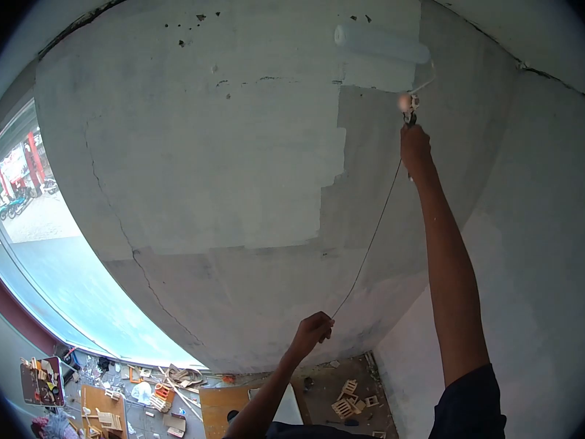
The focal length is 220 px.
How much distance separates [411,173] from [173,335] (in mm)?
1470

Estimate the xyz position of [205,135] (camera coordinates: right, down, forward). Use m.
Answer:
(-0.204, -0.193, 0.468)

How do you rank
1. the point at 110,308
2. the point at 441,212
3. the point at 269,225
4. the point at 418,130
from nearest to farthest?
the point at 441,212 < the point at 418,130 < the point at 269,225 < the point at 110,308

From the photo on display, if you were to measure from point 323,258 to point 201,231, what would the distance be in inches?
17.58

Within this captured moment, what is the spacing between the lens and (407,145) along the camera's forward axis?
37.8 centimetres

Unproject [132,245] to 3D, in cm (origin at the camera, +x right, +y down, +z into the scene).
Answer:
(-55.9, 8.9, 63.0)

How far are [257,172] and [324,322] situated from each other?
0.40 m

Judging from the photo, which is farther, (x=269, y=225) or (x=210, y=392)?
(x=210, y=392)

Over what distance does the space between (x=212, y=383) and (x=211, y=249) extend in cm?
194.7

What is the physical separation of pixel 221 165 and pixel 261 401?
55.4 cm

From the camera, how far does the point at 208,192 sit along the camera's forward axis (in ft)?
1.85

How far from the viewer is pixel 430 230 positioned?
311 mm

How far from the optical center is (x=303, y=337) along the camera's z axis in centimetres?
45.3

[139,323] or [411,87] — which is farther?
[139,323]

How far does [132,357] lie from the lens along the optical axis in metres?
1.55

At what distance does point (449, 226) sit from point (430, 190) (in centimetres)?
6.9

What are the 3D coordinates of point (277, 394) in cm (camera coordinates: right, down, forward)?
(-3.6, 37.8, 37.6)

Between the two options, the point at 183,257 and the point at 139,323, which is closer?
the point at 183,257

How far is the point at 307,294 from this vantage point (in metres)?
0.96

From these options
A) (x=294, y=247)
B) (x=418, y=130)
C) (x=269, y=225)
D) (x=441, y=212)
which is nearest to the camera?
(x=441, y=212)

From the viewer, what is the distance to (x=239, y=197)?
0.59 meters

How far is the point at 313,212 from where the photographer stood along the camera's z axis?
68.1 cm

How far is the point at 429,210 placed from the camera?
0.32 meters
